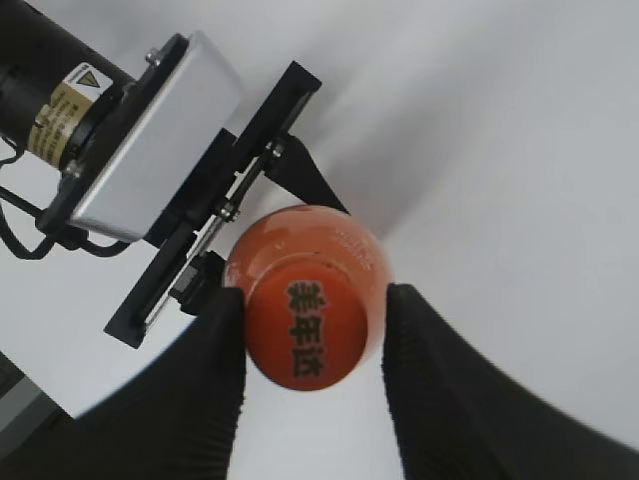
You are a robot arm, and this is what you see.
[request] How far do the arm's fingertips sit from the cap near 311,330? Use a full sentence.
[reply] From the end effector fingertips to the cap near 311,330 it is 0.006m.
